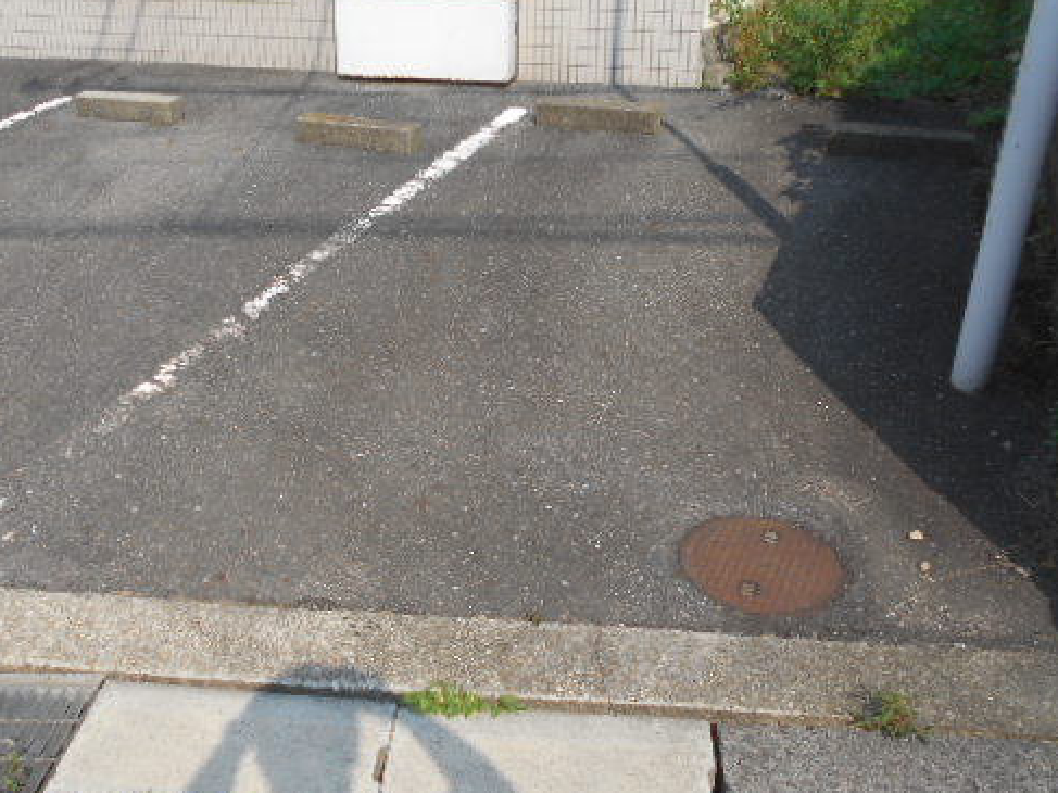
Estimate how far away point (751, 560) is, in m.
2.245
